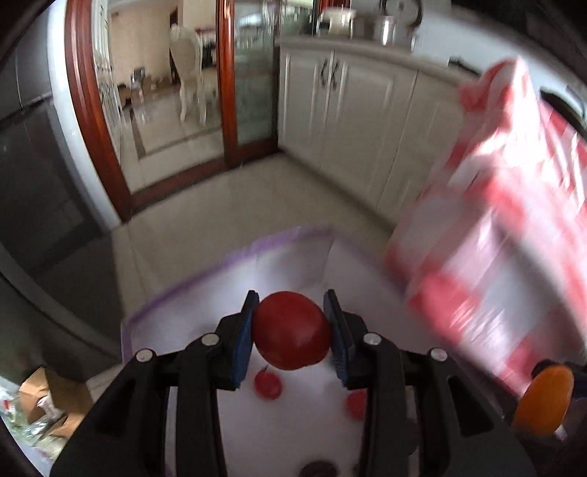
Locate the white bin and estimate the distance from the camera (mm).
Answer: [235, 264], 212 mm
How far back from the lens is the tomato at [292, 330] (mm)? Tell me briefly.
Answer: The depth of the tomato at [292, 330] is 93 mm.
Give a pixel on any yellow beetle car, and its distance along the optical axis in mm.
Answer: I don't see any yellow beetle car in this image.
